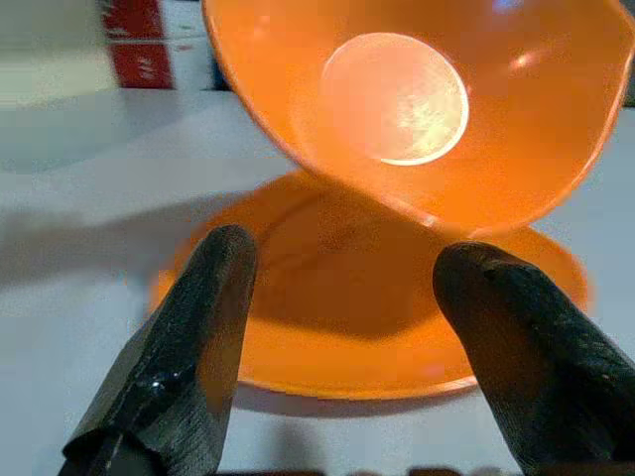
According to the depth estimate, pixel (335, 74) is 8.0 inches from the camera.
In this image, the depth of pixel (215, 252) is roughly 3.2 inches.
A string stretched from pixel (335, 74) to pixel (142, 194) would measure 8.0 inches.
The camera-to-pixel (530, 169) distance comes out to 6.9 inches.
